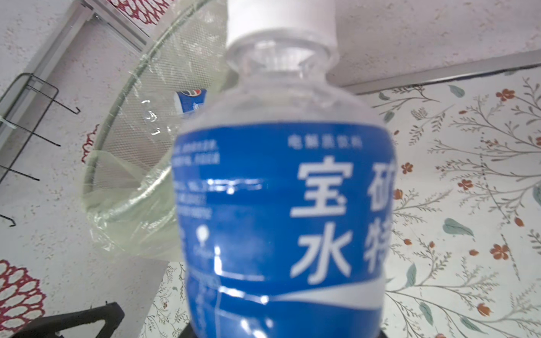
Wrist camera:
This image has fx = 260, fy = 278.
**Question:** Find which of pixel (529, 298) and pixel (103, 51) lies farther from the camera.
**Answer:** Pixel (103, 51).

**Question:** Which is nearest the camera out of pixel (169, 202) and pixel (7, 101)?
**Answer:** Pixel (169, 202).

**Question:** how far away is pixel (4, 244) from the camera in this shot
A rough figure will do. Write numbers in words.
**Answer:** Four hundred ninety-five millimetres.

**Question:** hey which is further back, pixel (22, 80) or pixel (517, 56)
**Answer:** Pixel (22, 80).

